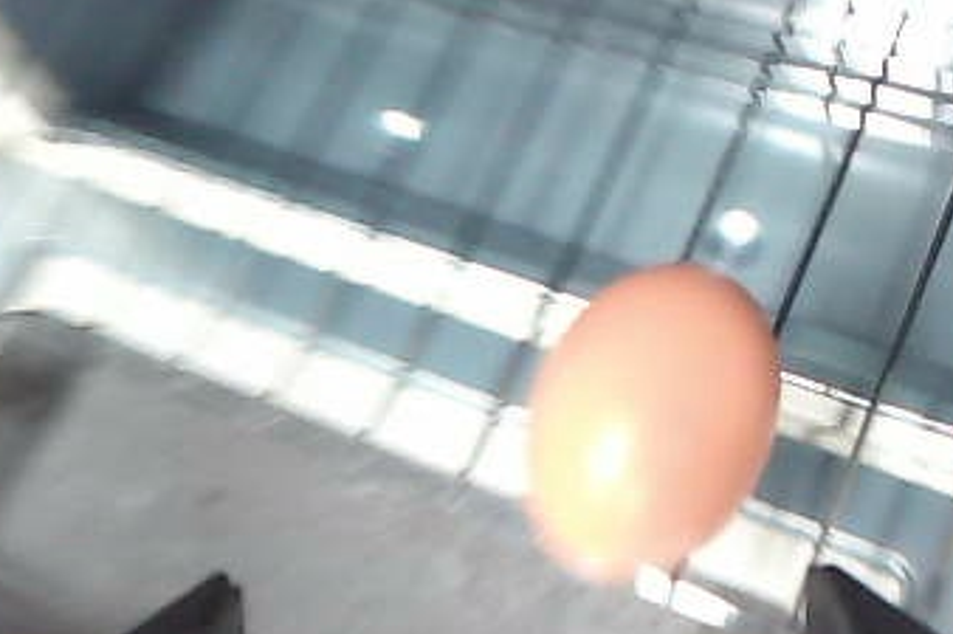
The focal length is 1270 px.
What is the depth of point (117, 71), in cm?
37.7
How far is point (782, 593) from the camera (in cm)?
31.2
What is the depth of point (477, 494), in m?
0.338
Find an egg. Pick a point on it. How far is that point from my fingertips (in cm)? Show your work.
Where the fingertips would meet: at (531, 610), depth ≈ 12.3 cm
Egg: at (658, 387), depth ≈ 23.8 cm
Ahead = object depth - fingertip depth = 23.8 - 12.3 = 11.5 cm
Right of the fingertips ≈ 2.5 cm
Down from the fingertips ≈ -1.4 cm
Distance = √(ahead² + right² + down²) = √(11.5² + 2.5² + (-1.4)²) = 11.9 cm
